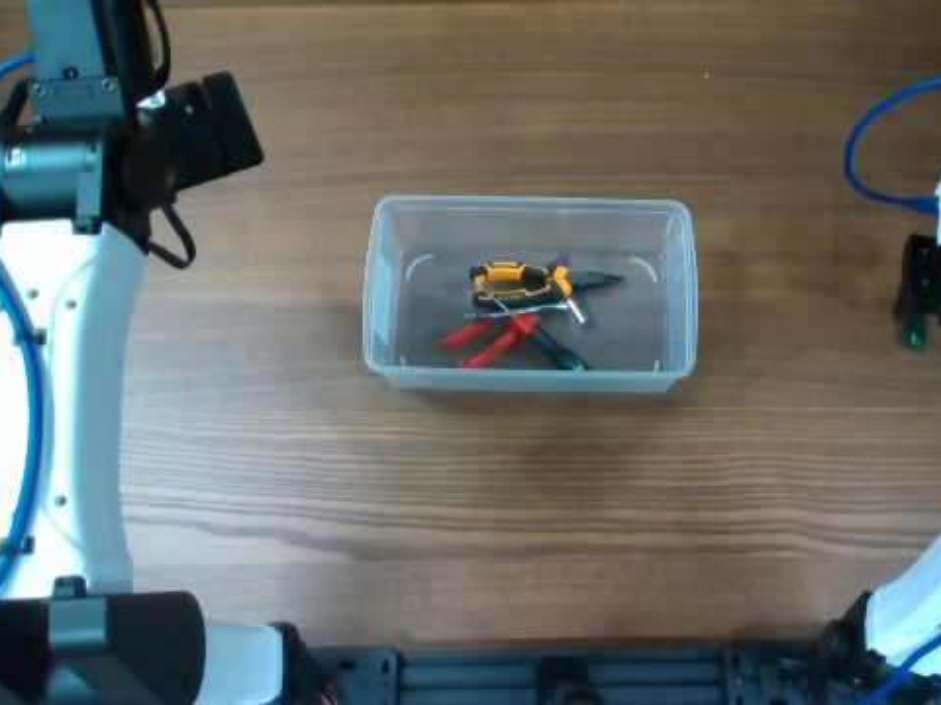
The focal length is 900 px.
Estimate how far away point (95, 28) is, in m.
0.475
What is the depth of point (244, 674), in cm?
61.9
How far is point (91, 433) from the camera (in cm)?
42.1
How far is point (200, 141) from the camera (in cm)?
62.0
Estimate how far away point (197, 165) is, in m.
0.624
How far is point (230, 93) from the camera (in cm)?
63.9
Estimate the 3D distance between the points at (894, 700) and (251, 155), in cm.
64.2
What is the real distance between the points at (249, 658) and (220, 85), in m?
0.407
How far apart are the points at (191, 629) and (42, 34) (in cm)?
32.5
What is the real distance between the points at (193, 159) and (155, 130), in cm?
8.5
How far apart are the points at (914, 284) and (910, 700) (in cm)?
35.6
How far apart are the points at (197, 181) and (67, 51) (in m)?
0.155
